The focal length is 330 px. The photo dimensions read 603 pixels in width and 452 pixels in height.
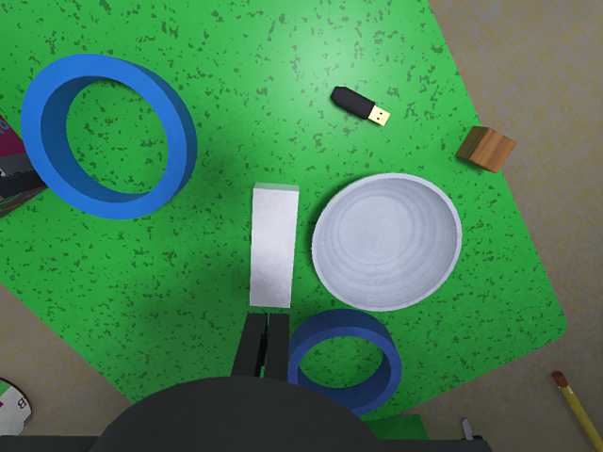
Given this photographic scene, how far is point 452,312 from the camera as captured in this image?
0.915 feet

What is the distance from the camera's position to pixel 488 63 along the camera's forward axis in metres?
0.22

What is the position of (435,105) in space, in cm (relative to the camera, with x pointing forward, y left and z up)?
(22.3, -9.0, 8.0)

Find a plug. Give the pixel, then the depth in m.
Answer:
[358, 104], 0.210 m

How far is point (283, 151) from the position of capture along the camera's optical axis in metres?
0.23

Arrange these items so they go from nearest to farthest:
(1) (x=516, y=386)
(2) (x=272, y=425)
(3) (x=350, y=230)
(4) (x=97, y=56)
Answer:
1. (2) (x=272, y=425)
2. (4) (x=97, y=56)
3. (3) (x=350, y=230)
4. (1) (x=516, y=386)

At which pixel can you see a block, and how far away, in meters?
(272, 244), 0.235 meters

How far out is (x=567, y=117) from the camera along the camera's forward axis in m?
0.23

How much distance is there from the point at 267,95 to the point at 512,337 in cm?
28.2

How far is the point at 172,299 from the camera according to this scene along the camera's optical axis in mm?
270

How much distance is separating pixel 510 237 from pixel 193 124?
247 mm

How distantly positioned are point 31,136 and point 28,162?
28 millimetres

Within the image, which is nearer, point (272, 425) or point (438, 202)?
point (272, 425)

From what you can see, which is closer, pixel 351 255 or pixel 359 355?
pixel 351 255

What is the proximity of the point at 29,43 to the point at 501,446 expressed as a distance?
0.51m

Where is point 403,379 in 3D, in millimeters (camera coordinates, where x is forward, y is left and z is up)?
(303, -93, -139)

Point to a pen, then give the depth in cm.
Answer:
(578, 410), 30.9 cm

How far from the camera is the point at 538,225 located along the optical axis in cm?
25.4

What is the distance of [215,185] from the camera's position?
239 millimetres

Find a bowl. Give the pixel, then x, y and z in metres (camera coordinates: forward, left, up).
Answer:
[386,241], at (0.252, -0.064, -0.012)

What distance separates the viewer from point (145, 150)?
0.754 ft
